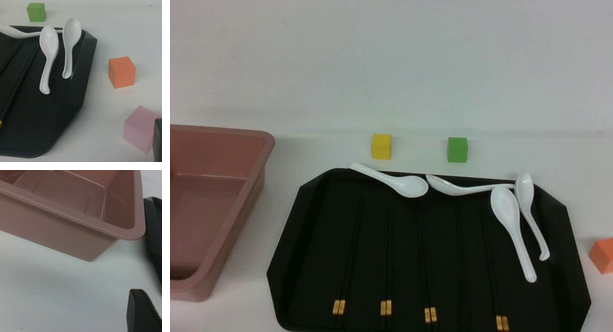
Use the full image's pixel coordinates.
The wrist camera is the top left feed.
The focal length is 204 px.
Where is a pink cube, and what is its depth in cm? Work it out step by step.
Position in the image: (138, 128)
Opposite edges: (132, 144), (150, 111)
Size in the image = sqrt((150 - 132)^2 + (144 - 111)^2) = 38 px
Real size ≈ 4.7 cm
Depth = focal length * real size / size in the image = 204 * 4.7 / 38 = 25.2 cm
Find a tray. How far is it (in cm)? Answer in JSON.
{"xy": [76, 74], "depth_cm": 32.0}
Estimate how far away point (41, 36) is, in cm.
36.6
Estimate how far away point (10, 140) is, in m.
0.249
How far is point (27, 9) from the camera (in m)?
0.505
